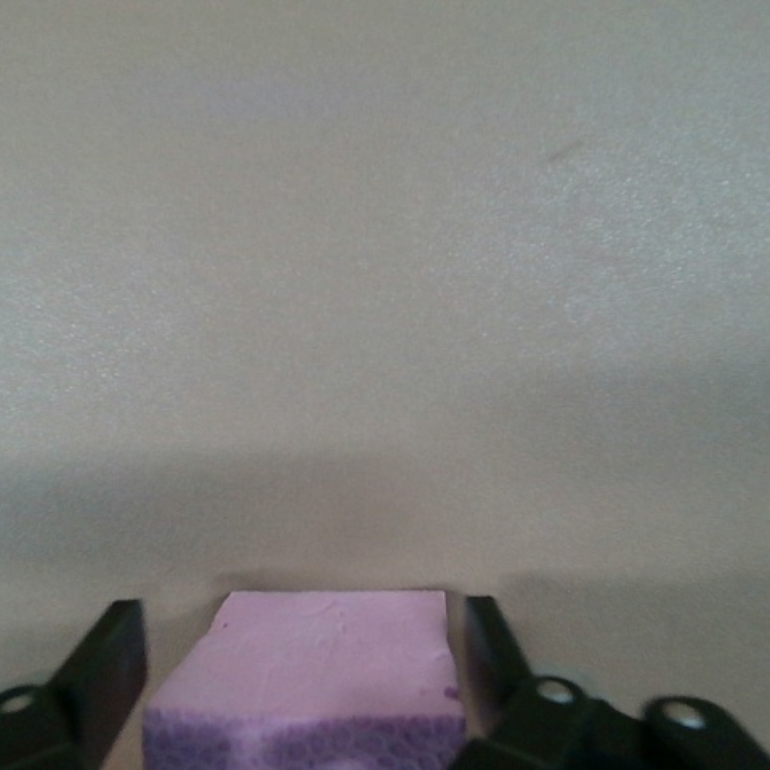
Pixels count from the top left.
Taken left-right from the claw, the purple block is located 0.5 cm right.
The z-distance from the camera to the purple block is 12.9 cm.
